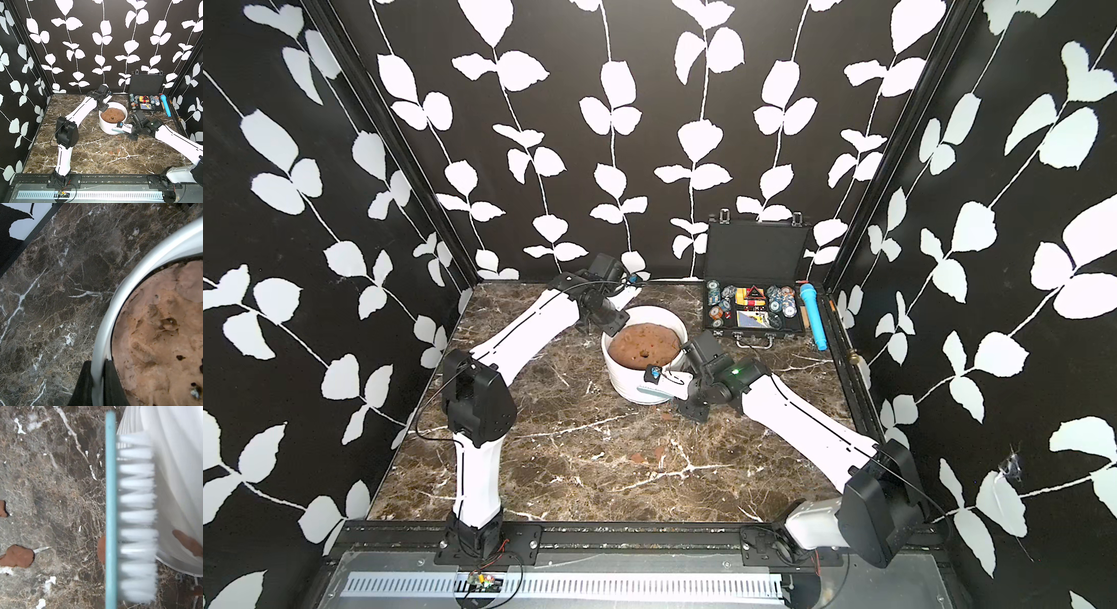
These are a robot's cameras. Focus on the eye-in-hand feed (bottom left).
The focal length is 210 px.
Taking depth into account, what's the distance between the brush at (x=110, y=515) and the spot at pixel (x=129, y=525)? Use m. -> 0.009 metres
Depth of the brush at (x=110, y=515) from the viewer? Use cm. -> 7.9 centimetres
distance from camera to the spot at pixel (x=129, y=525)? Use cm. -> 8.3 centimetres
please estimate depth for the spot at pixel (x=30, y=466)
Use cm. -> 23.4 centimetres
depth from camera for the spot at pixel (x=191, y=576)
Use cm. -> 24.2 centimetres
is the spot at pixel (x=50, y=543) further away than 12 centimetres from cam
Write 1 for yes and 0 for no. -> 1
